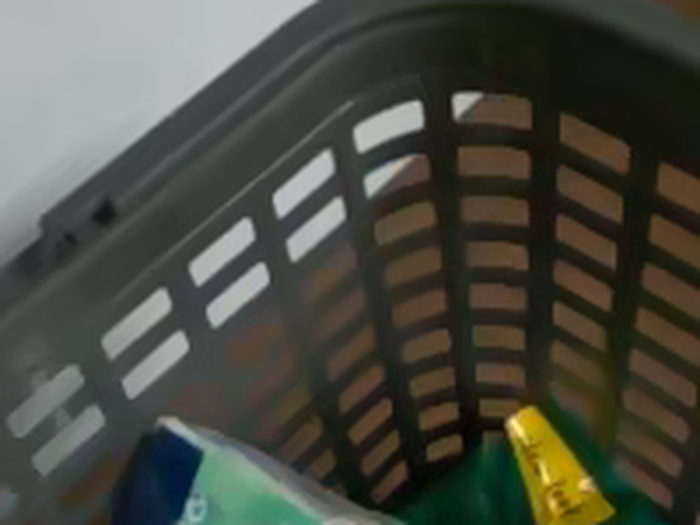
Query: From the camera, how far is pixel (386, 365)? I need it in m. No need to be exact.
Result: Estimated at 0.47 meters.
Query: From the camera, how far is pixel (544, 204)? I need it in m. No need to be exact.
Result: Estimated at 0.40 meters.
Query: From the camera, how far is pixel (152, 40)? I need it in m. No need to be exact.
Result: Estimated at 0.48 meters.
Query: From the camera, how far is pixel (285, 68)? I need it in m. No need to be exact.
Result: Estimated at 0.35 meters.
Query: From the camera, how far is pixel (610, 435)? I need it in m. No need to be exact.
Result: Estimated at 0.47 meters.
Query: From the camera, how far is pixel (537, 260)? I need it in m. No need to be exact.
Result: Estimated at 0.43 meters.
